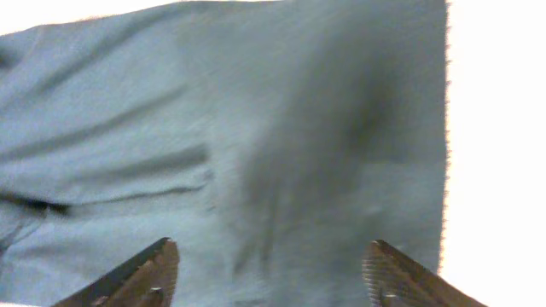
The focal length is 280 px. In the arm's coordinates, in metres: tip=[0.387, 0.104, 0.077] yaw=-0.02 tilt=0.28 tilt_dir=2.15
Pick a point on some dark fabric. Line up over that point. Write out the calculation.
Dark fabric: pixel (223, 126)
Going straight down, the gripper lands at: (292, 183)
Error right in the image ≈ -0.045 m
Error up in the image ≈ 0.034 m
Image right, in the arm's axes = (cos(yaw), sin(yaw)) = (cos(-0.02), sin(-0.02)) = (1.000, -0.020)
Image up, in the arm's axes = (-sin(yaw), cos(yaw)) = (0.020, 1.000)
Move = error right · image right + error up · image up = -0.045 · (1.000, -0.020) + 0.034 · (0.020, 1.000) = (-0.044, 0.035) m
New position = tip + move = (0.387, 0.104) + (-0.044, 0.035) = (0.343, 0.139) m
Length of the move = √((-0.044)² + 0.035²) = 0.056 m
Lined up to begin with (within 0.02 m)? 0.056 ≥ 0.02, so no
